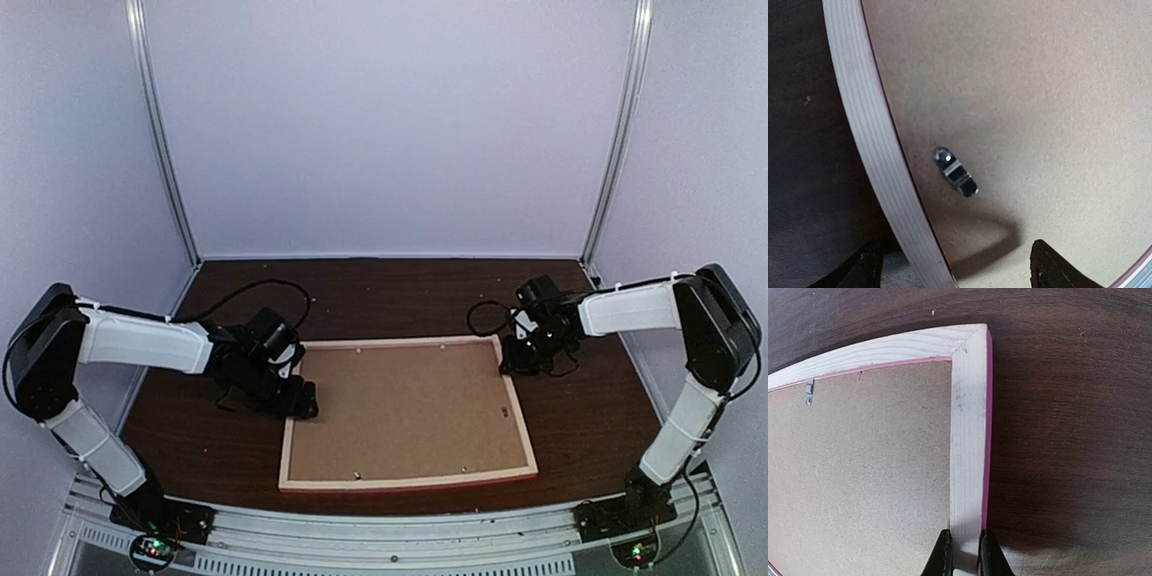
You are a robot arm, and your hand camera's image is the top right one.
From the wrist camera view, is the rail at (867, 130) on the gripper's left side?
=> yes
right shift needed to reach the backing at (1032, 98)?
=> yes
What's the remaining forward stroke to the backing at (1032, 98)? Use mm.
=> Roughly 38 mm ahead of the tips.
